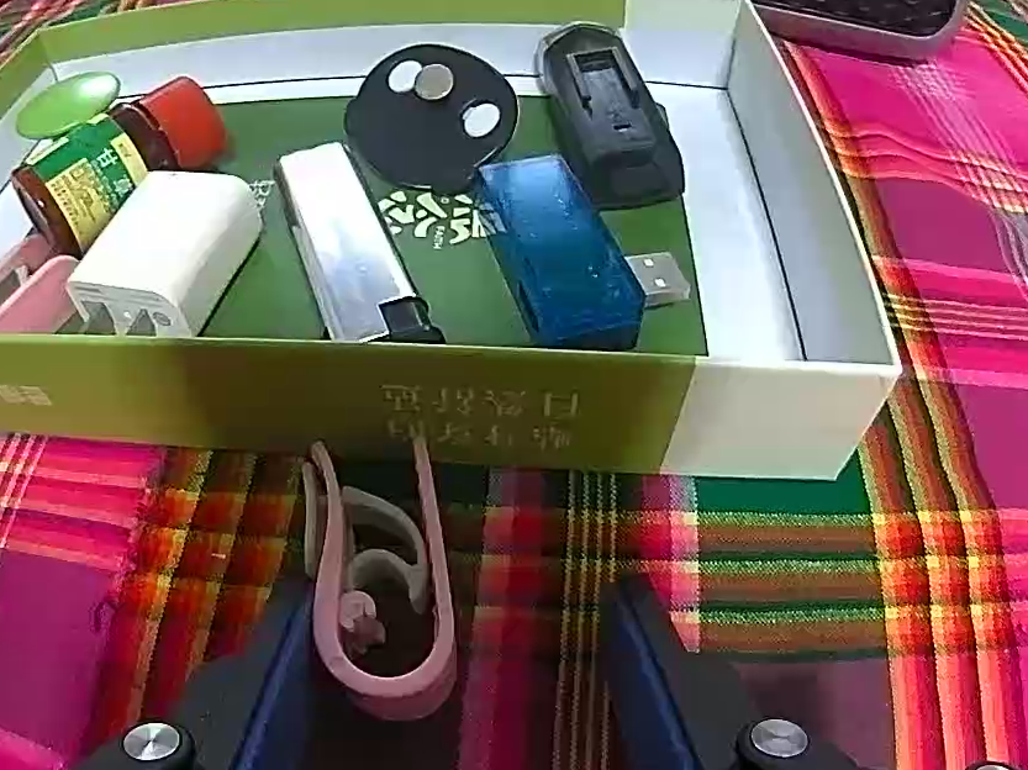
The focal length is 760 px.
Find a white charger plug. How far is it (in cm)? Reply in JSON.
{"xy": [167, 256], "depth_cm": 15.5}
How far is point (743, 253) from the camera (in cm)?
17.3
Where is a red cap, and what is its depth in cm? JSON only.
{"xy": [186, 124], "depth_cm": 18.2}
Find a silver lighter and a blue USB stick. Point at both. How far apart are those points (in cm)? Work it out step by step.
Silver lighter: at (352, 262), depth ~ 16.3 cm
Blue USB stick: at (562, 249), depth ~ 15.6 cm
Gap across the image ~ 4.5 cm
Depth gap = 16.3 - 15.6 = 0.7 cm
Total distance = sqrt(gap across the image**2 + depth gap**2) = sqrt(4.5**2 + 0.7**2) = 4.6 cm
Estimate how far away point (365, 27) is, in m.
0.214
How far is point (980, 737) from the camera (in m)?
0.103
